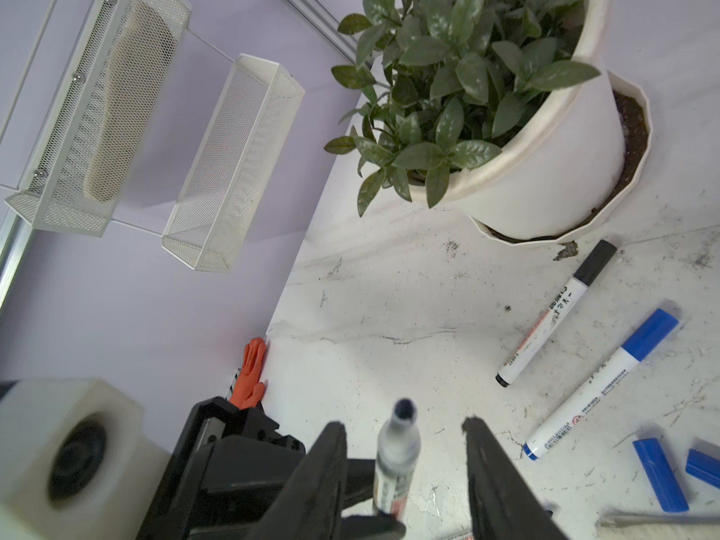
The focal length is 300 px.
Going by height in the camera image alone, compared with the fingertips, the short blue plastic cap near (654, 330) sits higher.
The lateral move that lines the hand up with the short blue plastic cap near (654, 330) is 16.8 centimeters to the right.
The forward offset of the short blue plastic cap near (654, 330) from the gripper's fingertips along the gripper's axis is 9.5 centimeters.
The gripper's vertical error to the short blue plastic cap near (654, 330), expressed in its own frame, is 4.0 centimeters down.
